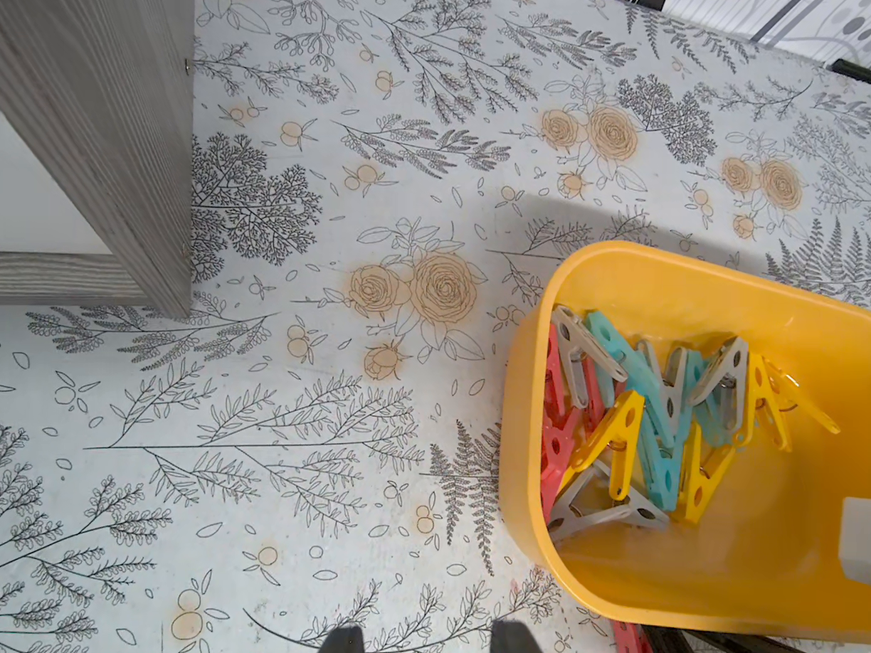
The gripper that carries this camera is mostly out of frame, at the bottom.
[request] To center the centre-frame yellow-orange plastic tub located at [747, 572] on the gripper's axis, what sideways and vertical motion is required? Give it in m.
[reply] The in-plane displacement from the gripper axis to the centre-frame yellow-orange plastic tub located at [747, 572] amounts to 0.196 m right and 0.141 m down.
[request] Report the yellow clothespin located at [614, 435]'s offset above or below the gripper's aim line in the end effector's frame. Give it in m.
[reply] In gripper coordinates, the vertical correction needed to align with the yellow clothespin located at [614, 435] is 0.059 m down.
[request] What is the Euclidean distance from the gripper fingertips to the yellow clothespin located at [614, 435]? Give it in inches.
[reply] Around 7.7 in to the yellow clothespin located at [614, 435].
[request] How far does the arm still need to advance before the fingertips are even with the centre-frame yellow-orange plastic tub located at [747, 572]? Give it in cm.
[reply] Something like 14.0 cm.
